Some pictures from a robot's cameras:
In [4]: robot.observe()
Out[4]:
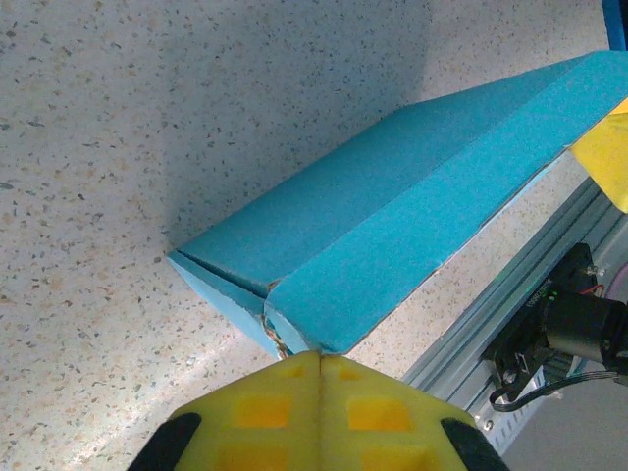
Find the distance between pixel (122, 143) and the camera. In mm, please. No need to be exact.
about 194 millimetres
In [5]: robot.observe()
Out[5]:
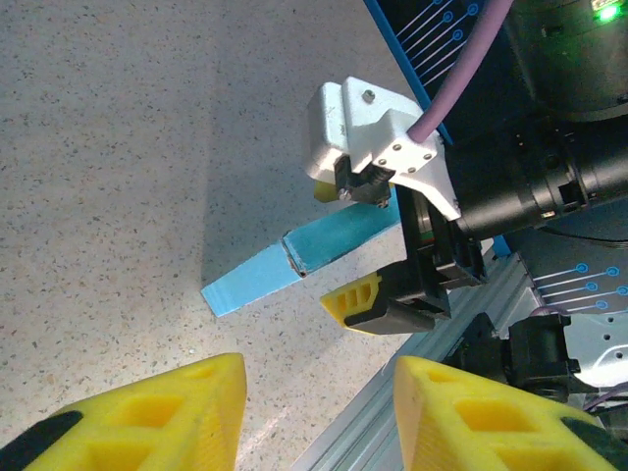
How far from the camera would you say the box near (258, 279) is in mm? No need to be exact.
about 262 millimetres
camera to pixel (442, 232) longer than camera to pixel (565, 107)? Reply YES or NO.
YES
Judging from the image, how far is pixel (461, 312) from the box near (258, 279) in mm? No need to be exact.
about 394 millimetres
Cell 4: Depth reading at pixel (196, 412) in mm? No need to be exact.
about 64 millimetres
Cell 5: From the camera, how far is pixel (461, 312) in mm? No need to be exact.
about 553 millimetres
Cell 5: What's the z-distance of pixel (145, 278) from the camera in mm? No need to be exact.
about 301 millimetres
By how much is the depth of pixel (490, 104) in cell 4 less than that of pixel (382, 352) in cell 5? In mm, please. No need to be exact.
255 millimetres
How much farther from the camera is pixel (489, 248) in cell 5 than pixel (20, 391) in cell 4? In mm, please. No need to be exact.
508 millimetres
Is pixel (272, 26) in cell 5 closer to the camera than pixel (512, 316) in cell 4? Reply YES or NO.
NO
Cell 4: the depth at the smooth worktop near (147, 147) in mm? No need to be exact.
about 200 millimetres
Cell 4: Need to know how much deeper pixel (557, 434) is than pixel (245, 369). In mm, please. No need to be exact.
about 208 millimetres
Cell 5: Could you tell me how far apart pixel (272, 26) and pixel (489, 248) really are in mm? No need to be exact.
about 513 millimetres
